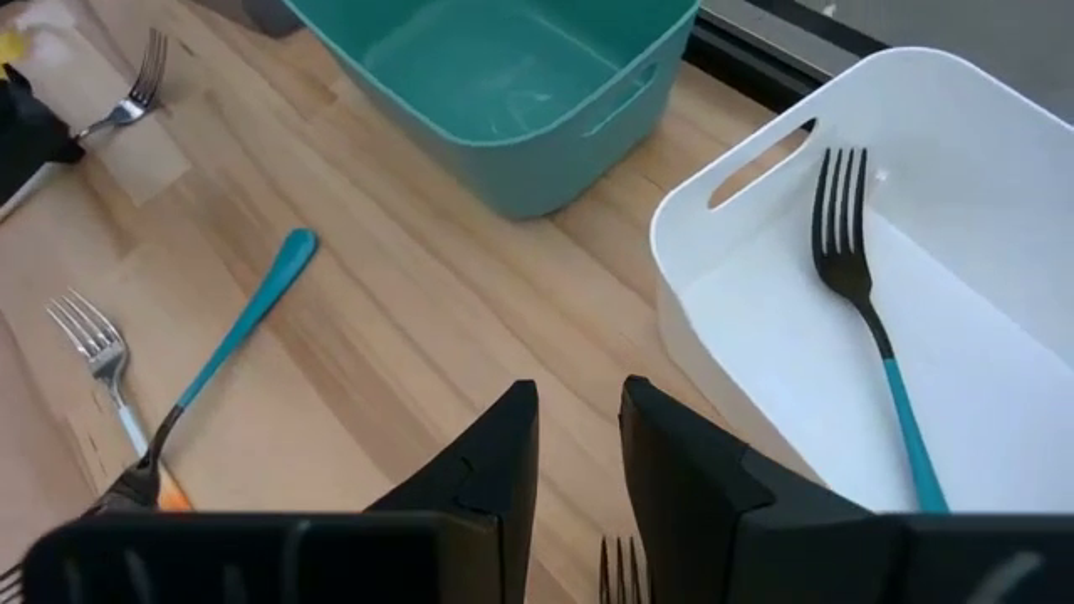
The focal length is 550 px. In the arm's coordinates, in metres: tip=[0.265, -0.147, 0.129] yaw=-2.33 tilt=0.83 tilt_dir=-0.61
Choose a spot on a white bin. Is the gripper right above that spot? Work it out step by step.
White bin: pixel (990, 319)
Spot straight below the gripper: (608, 489)
Error right in the image ≈ 0.168 m
Error up in the image ≈ 0.067 m
Image right, in the arm's axes = (cos(yaw), sin(yaw)) = (cos(-2.33), sin(-2.33)) = (-0.688, -0.725)
Image up, in the arm's axes = (-sin(yaw), cos(yaw)) = (0.725, -0.688)
Move = error right × image right + error up × image up = 0.168 × (-0.688, -0.725) + 0.067 × (0.725, -0.688) = (-0.067, -0.168) m
New position = tip + move = (0.265, -0.147) + (-0.067, -0.168) = (0.198, -0.315) m
Distance to move = √((-0.067)² + (-0.168)²) = 0.181 m
Lined up (within 0.02 m)? 0.181 ≥ 0.02, so no
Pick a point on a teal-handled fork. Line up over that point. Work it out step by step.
Teal-handled fork: pixel (843, 272)
Spot straight below the gripper: (608, 489)
Error right in the image ≈ 0.109 m
Error up in the image ≈ 0.090 m
Image right, in the arm's axes = (cos(yaw), sin(yaw)) = (cos(-2.33), sin(-2.33)) = (-0.688, -0.725)
Image up, in the arm's axes = (-sin(yaw), cos(yaw)) = (0.725, -0.688)
Move = error right × image right + error up × image up = 0.109 × (-0.688, -0.725) + 0.090 × (0.725, -0.688) = (-0.010, -0.141) m
New position = tip + move = (0.265, -0.147) + (-0.010, -0.141) = (0.255, -0.288) m
Distance to move = √((-0.010)² + (-0.141)²) = 0.141 m
Lined up before moving (within 0.02 m)? 0.141 ≥ 0.02, so no
